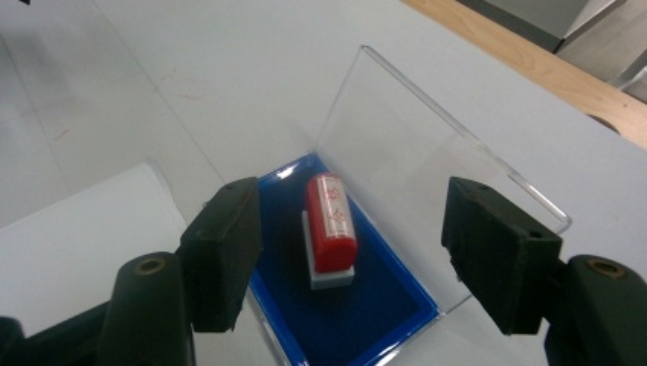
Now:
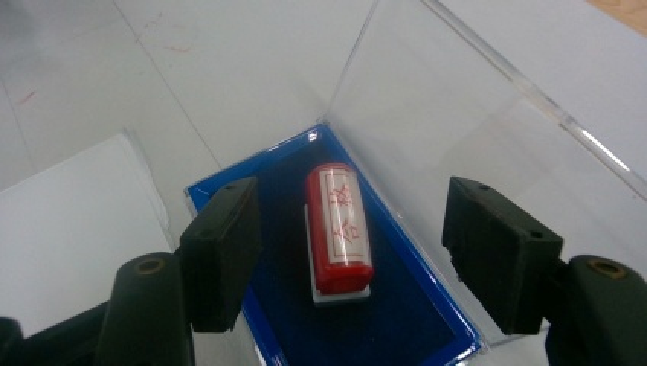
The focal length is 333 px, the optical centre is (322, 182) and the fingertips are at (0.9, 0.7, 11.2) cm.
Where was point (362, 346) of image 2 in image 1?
[349, 319]
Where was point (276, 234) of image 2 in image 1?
[279, 237]
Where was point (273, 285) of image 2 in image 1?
[278, 276]
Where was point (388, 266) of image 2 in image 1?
[366, 258]
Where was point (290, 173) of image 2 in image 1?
[289, 190]
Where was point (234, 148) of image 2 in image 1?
[239, 174]
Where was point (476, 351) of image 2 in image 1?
[435, 318]
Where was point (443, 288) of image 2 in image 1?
[408, 272]
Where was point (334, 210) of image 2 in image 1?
[328, 203]
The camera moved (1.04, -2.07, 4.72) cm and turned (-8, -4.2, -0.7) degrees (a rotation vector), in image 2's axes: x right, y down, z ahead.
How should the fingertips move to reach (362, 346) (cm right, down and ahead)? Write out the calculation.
In image 1: (349, 319)
Lens distortion: small
Corrected for the turn = (349, 319) rotated by (8, 4.2, 0.7) degrees = (371, 269)
Disparity in y = 269 - 346 = -77 px
Pixels from centre = 269 - 182 = 87 px
Depth = (focal length · move down - pixels from centre · move ahead) / disparity = (333 · (-2.07) - 87 · 4.72) / (-77) = (-689.31 - 410.64) / (-77) = -1099.95 / (-77) = 14.3 cm
Right of the camera = (x - centre x) · depth / focal length = (362 - 322) · 14.3 / 333 = 1.7 cm
Down from the camera = (y - centre y) · depth / focal length = (346 - 182) · 14.3 / 333 = 7.0 cm
From the fingertips = (right, down, depth) - fingertips = (1.7, 7.0, 14.3) - (0.9, 0.7, 11.2) = (0.8, 6.3, 3.1) cm
Would the fingertips close on that exact spot? no
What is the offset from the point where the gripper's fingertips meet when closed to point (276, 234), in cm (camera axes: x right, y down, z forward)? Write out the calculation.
In image 1: (279, 237)
Lens distortion: small
Corrected for the turn = (279, 237) rotated by (8, 4.2, 0.7) degrees = (304, 189)
Disparity in y = 189 - 234 = -45 px
Pixels from centre = 189 - 182 = 7 px
Depth = (focal length · move down - pixels from centre · move ahead) / disparity = (333 · (-2.07) - 7 · 4.72) / (-45) = (-689.31 - 33.04) / (-45) = -722.35 / (-45) = 16.1 cm
Right of the camera = (x - centre x) · depth / focal length = (276 - 322) · 16.1 / 333 = -2.2 cm
Down from the camera = (y - centre y) · depth / focal length = (234 - 182) · 16.1 / 333 = 2.5 cm
From the fingertips = (right, down, depth) - fingertips = (-2.2, 2.5, 16.1) - (0.9, 0.7, 11.2) = (-3.1, 1.8, 4.9) cm
Would the fingertips close on that exact spot? no
